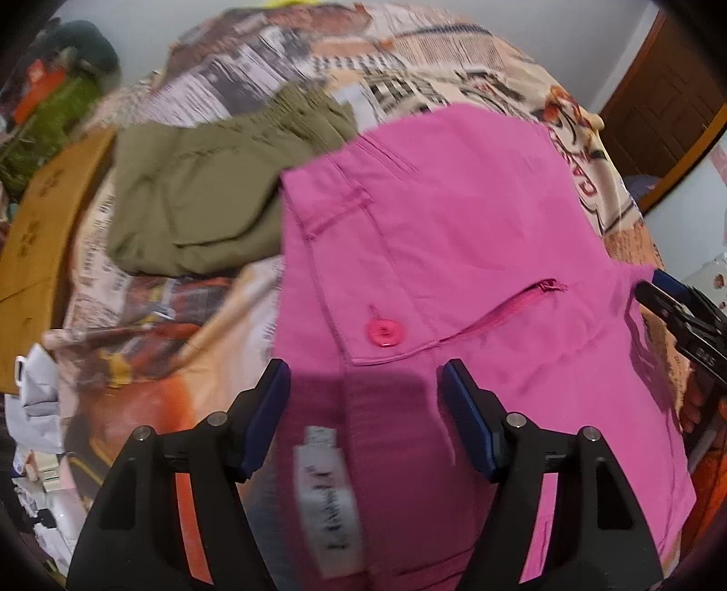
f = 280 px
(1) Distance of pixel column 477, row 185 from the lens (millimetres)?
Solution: 174 millimetres
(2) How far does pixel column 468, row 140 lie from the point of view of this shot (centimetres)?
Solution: 18.3 centimetres
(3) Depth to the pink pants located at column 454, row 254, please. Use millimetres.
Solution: 155 millimetres
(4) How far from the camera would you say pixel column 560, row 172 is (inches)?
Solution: 8.7 inches
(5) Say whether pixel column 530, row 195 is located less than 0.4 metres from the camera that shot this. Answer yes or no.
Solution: Yes
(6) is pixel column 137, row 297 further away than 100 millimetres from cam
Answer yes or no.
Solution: Yes
